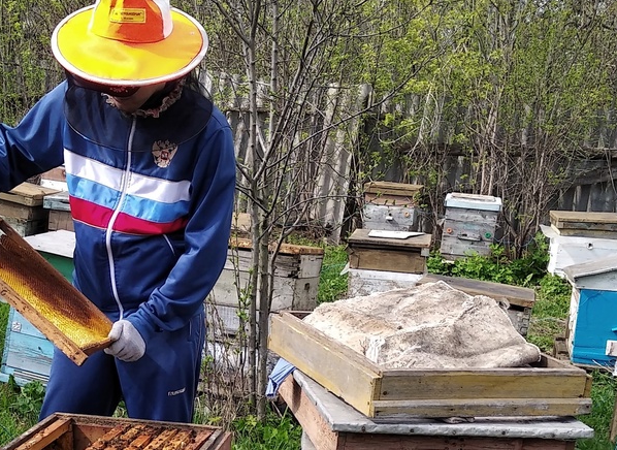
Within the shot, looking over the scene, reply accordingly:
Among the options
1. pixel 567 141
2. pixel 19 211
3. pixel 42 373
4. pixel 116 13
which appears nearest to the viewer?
pixel 116 13

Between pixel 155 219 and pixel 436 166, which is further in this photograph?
pixel 436 166

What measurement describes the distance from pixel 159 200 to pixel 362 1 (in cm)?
208

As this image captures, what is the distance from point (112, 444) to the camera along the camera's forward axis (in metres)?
2.67

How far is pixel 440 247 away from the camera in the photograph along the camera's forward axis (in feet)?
34.5

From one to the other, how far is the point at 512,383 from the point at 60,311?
120 cm

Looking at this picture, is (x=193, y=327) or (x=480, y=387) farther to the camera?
(x=193, y=327)

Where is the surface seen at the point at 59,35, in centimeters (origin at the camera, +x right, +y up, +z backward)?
(-74, 56, -284)

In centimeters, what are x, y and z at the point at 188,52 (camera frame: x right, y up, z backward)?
(-35, 50, -281)

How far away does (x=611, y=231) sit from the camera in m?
8.44

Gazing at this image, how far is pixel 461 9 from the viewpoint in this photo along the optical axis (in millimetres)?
9887

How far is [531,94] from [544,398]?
340 inches

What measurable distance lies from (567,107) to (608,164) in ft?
5.45

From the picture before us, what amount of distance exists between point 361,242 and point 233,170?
3.30 m

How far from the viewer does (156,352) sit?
293 cm

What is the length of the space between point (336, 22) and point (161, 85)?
190 centimetres

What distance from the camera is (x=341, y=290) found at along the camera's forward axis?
7.74m

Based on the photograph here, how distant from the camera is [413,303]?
265cm

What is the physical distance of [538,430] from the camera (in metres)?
2.20

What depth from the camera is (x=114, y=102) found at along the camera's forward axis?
9.49 feet

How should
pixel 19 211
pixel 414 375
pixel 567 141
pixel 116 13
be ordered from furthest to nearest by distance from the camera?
pixel 567 141 > pixel 19 211 > pixel 116 13 > pixel 414 375

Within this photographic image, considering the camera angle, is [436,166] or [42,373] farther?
[436,166]

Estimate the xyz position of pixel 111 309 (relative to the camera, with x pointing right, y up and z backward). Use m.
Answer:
(-0.63, -0.27, -2.99)
